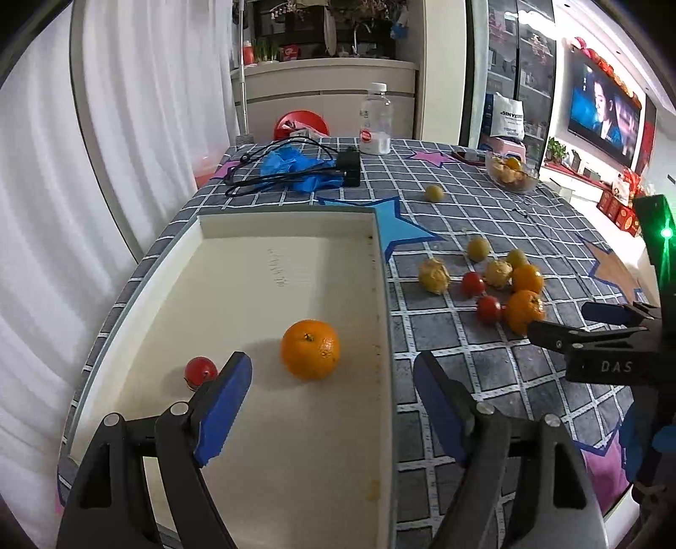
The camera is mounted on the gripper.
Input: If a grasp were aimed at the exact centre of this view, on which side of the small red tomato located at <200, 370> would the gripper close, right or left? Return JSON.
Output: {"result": "right"}
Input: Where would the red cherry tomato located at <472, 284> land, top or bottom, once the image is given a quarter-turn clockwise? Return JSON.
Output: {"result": "bottom"}
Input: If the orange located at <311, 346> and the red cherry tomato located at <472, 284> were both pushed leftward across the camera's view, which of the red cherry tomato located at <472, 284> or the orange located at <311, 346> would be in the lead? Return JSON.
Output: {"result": "the orange"}
